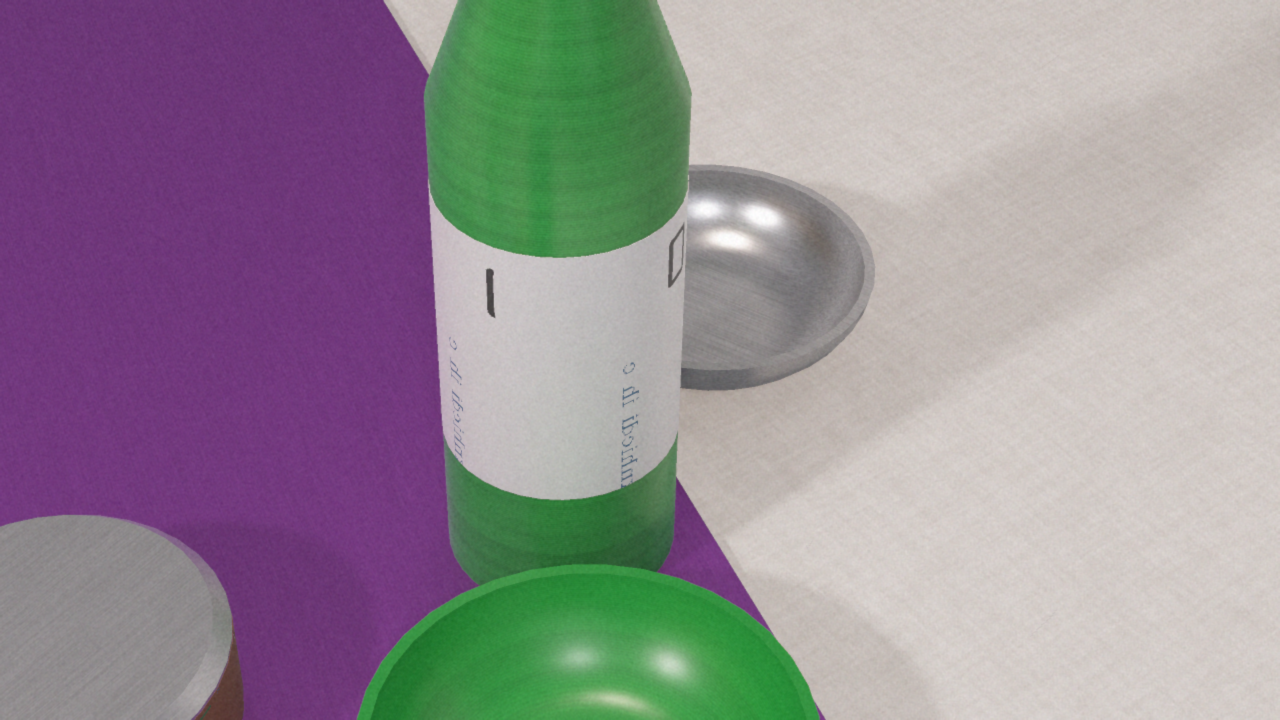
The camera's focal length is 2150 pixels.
**Question:** what is distance of the point at column 695, row 418 to the camera
Measure in inches. Answer in JSON.
**Answer:** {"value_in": 24.0}

**Question:** Looking at this photo, would you say the point at column 479, row 101 is nearer to the camera than the point at column 1256, row 411? Answer in JSON.
**Answer:** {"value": true}

**Question:** Measure the point at column 529, row 118 to the point at column 639, row 329, straight line. Measure in inches. Answer in JSON.
**Answer:** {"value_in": 2.6}

**Question:** Determine whether the point at column 529, row 118 or the point at column 225, row 578 is closer to the camera. Answer in JSON.
**Answer:** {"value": "point at column 529, row 118"}

**Question:** Taking 9.1 in as the threshold, is the point at column 639, row 329 beyond it from the camera? Answer in JSON.
**Answer:** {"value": true}

